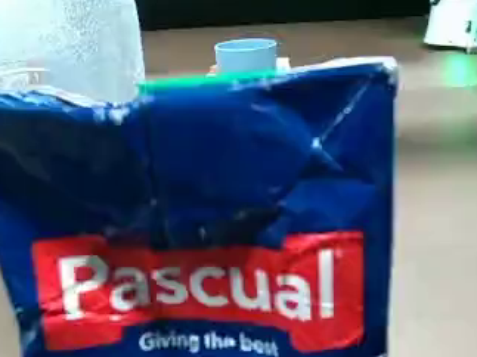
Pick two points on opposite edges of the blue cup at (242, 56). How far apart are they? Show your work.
Actual size: about 7.4 cm
Endpoints: (216, 56), (276, 56)
Apparent size = 276 - 216 = 60 px
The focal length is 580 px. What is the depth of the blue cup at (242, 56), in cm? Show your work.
Depth = focal length * actual size / apparent size = 580 * 7.4 / 60 = 71.5 cm
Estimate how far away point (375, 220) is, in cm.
8.0
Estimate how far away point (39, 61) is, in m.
0.247
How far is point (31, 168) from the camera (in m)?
0.081
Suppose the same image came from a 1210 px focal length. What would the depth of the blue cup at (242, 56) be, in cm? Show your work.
Depth = focal length * actual size / apparent size = 1210 * 7.4 / 60 = 149.2 cm
